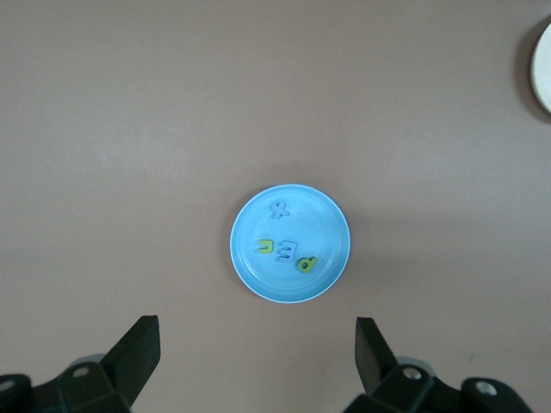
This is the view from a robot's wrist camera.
What's the depth of point 331,351 in this frame? Report lengths in centimetres. Round it. Just the number. 60
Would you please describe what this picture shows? A round blue plate holding small blue and yellow-green letter shapes sits on a plain greyish-beige surface, with two black gripper fingers at the bottom and part of a white round object at the right edge.
What is the distance between the camera and point 137,109? Report lengths in centimetres. Round it. Just the number. 53
What is the distance between the camera and the blue plate seen at 325,221? Report lengths in centimetres. Round it. Just the number. 57
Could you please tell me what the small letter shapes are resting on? A round blue plate
Is point 35,133 nearer than 100 cm to the camera or not? Yes or no? Yes.
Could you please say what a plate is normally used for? Holding or serving food
